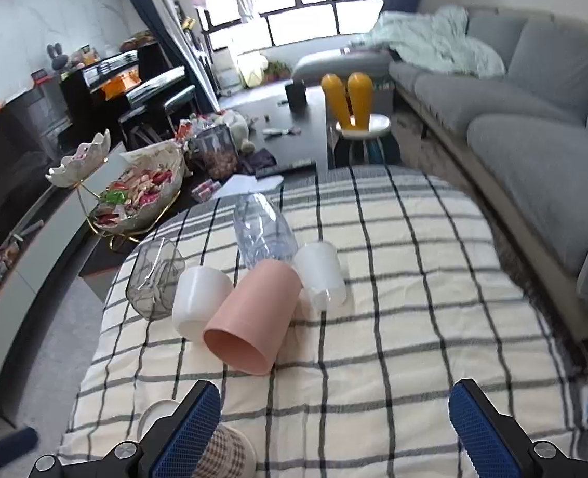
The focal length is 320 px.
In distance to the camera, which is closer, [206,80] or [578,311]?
[578,311]

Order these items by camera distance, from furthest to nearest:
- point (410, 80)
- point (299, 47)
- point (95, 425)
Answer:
point (299, 47), point (410, 80), point (95, 425)

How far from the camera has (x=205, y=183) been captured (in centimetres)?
84.5

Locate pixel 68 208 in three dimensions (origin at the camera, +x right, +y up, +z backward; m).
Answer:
(-1.343, 0.247, -1.565)

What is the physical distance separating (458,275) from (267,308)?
0.216m

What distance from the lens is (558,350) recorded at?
0.731 feet

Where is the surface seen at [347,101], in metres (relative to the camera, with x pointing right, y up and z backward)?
(0.213, 0.605, -1.292)

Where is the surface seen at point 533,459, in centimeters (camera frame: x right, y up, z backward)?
(5.9, -5.3, -4.9)

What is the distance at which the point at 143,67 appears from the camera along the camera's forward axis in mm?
2714

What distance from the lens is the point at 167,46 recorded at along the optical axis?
2.764 metres

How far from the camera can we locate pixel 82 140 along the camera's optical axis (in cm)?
205.6

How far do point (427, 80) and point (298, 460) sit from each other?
5.449ft

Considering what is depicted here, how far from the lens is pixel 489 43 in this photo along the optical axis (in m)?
1.524

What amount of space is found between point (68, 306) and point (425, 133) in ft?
7.255

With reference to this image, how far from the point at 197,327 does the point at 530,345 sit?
1.127 ft

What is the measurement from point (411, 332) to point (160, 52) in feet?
12.133

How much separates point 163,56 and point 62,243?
2404mm

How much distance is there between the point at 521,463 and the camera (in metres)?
0.049

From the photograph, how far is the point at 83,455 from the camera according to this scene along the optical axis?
256 millimetres

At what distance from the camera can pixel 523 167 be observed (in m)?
0.663

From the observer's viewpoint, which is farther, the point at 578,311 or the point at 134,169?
the point at 134,169

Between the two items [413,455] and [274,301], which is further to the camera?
[274,301]

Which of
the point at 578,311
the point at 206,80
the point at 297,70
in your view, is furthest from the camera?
the point at 206,80
